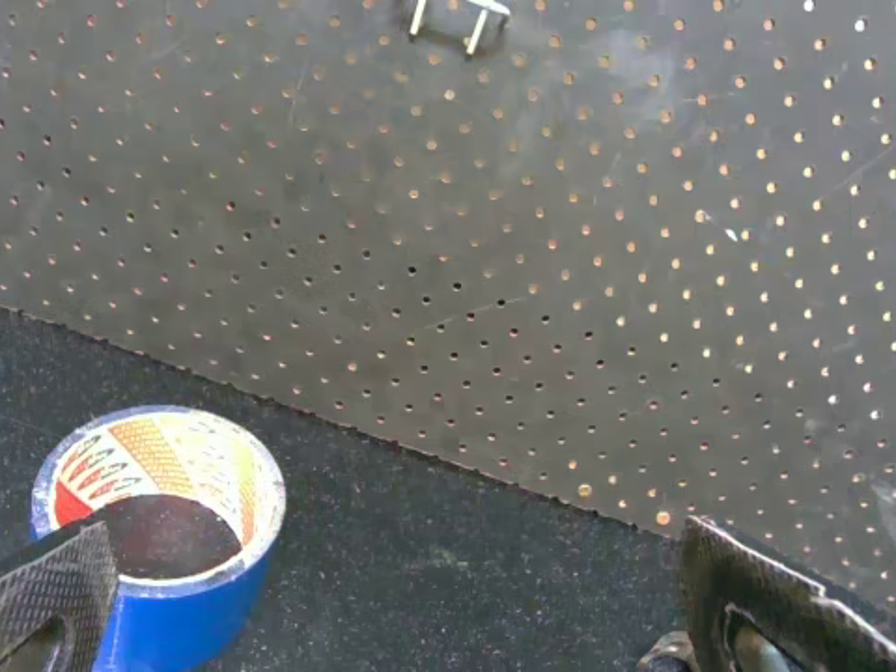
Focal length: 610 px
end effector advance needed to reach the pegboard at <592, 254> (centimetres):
23
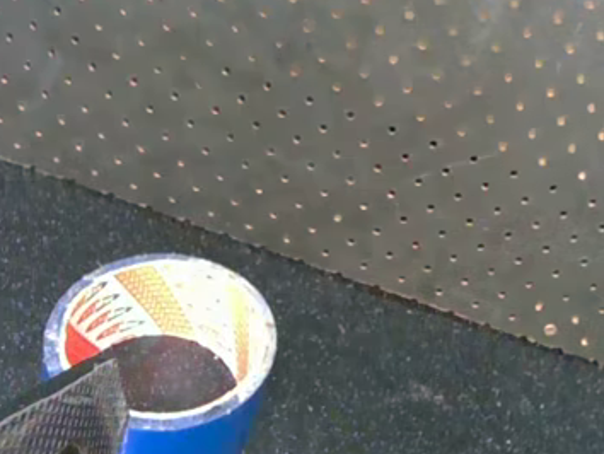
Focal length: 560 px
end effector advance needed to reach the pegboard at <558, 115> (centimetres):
23
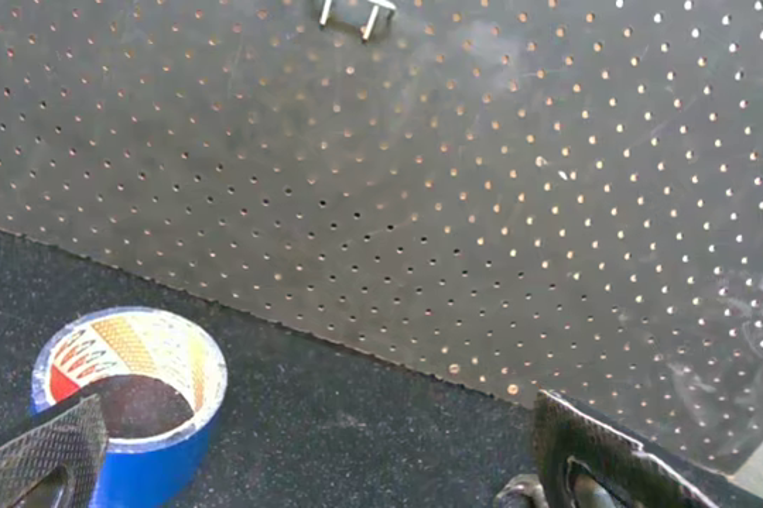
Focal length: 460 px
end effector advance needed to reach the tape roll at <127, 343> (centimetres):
13
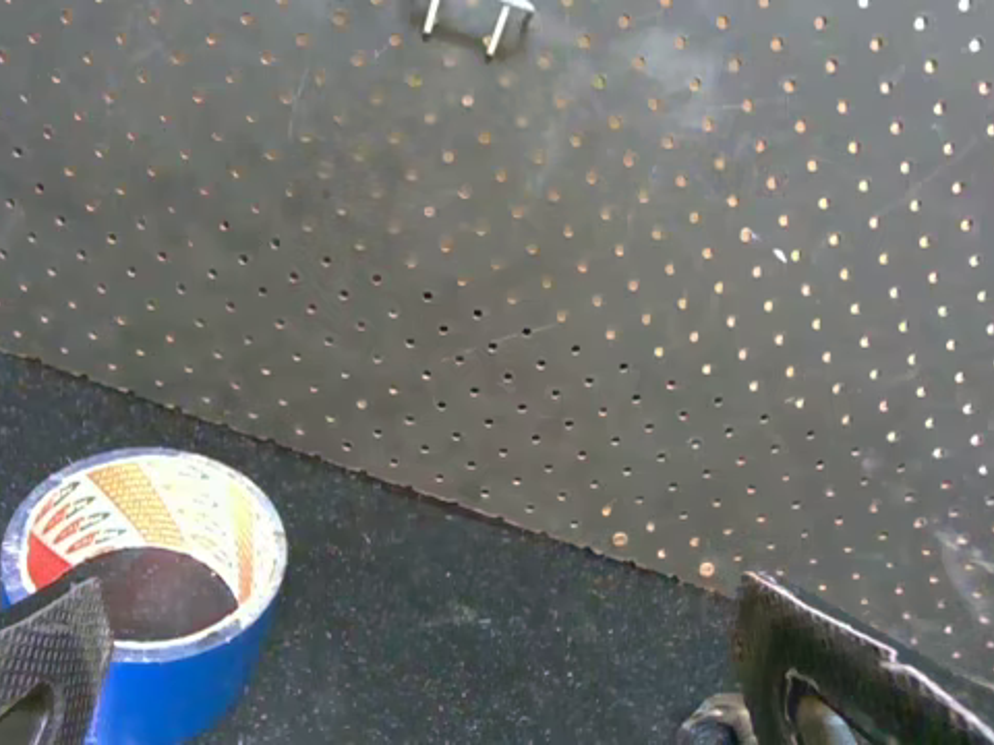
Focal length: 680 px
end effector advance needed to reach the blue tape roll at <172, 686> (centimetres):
6
